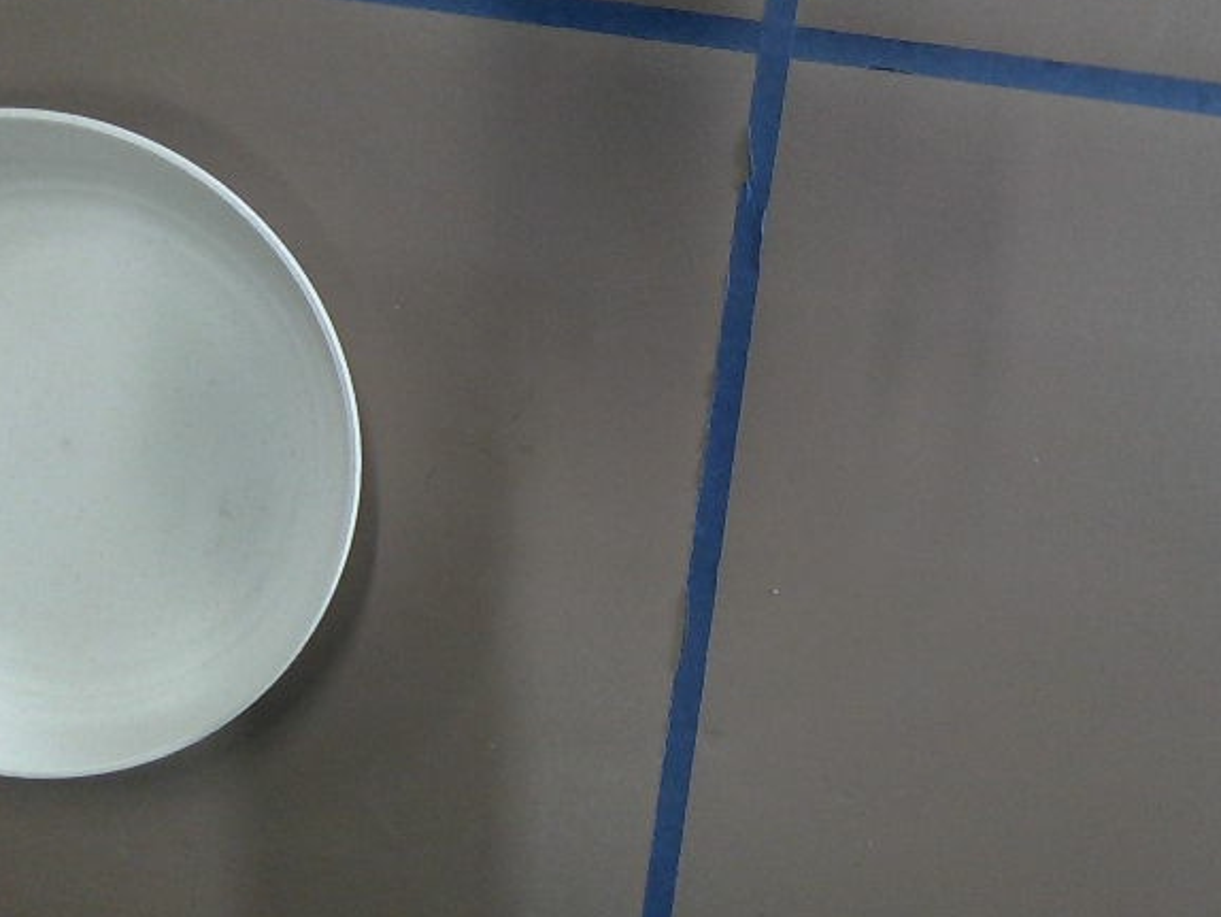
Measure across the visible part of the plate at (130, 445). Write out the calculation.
Actual size ≈ 18.8 cm
Edges: (172, 152), (172, 754)
Size in pixels = 754 − 152 = 602 px
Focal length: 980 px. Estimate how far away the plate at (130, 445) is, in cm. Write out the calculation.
Depth = focal length × actual size / size in pixels = 980 × 18.8 / 602 = 30.6 cm
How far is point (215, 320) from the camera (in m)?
0.32
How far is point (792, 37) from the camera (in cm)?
31.1
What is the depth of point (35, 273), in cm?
31.4
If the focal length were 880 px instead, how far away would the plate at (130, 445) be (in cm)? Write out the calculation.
Depth = focal length × actual size / size in pixels = 880 × 18.8 / 602 = 27.5 cm
